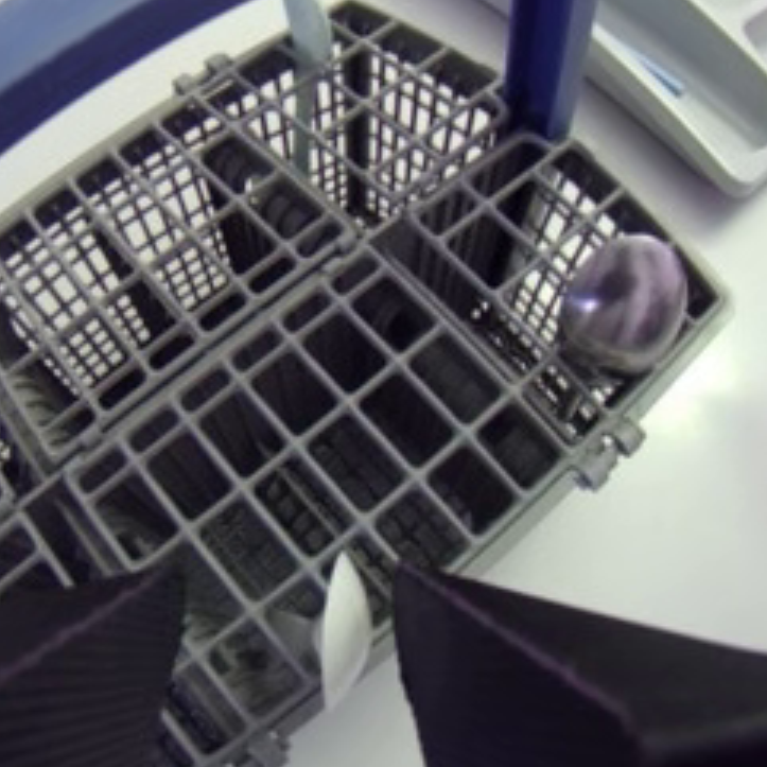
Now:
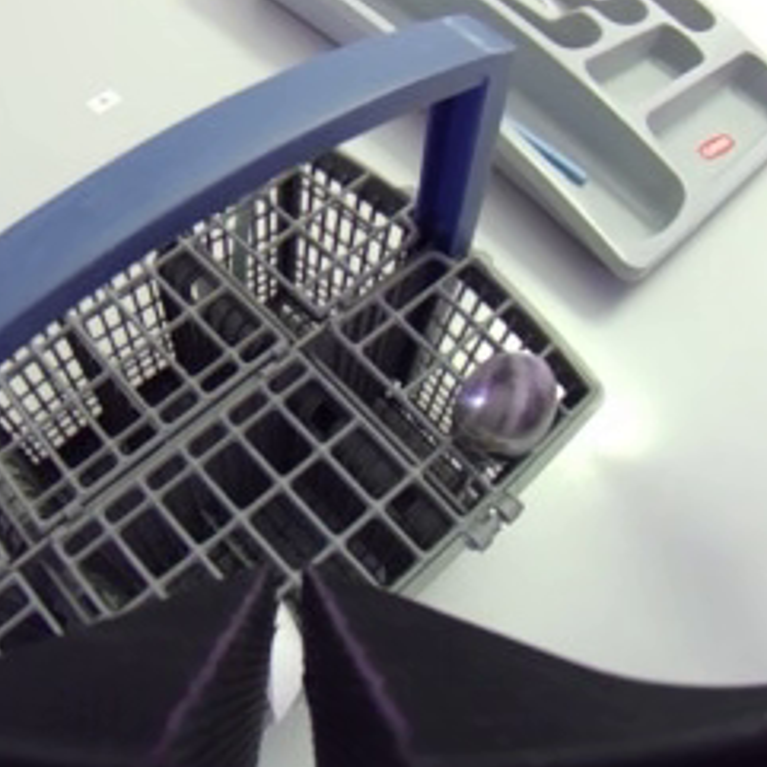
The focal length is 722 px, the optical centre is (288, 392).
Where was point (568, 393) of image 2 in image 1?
[693, 300]
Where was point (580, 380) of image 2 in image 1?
[706, 285]
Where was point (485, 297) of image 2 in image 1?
[588, 189]
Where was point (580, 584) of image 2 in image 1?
[687, 536]
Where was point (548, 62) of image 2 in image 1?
out of view
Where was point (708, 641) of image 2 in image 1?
out of view
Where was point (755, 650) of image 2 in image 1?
out of view
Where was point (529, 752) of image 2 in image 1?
on the gripper
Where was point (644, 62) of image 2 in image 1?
out of view
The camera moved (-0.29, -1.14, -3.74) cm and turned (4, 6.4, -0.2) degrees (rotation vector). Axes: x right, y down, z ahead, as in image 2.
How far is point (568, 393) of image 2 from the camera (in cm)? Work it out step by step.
Match in image 1: (693, 300)
Lens distortion: too large to triangulate
Depth by eye ≈ 21.1 cm
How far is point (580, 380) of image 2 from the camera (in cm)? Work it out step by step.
Match in image 1: (706, 285)
Lens distortion: too large to triangulate
Depth by eye ≈ 20.6 cm
